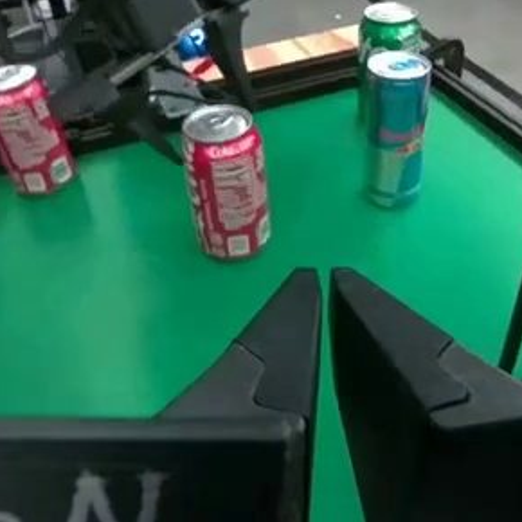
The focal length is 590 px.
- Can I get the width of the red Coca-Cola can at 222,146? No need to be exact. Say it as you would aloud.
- Six centimetres
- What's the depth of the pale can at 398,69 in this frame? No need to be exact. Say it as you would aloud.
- Forty-eight centimetres
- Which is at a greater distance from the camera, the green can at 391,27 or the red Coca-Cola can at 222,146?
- The green can
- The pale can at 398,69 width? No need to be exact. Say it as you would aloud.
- Five centimetres
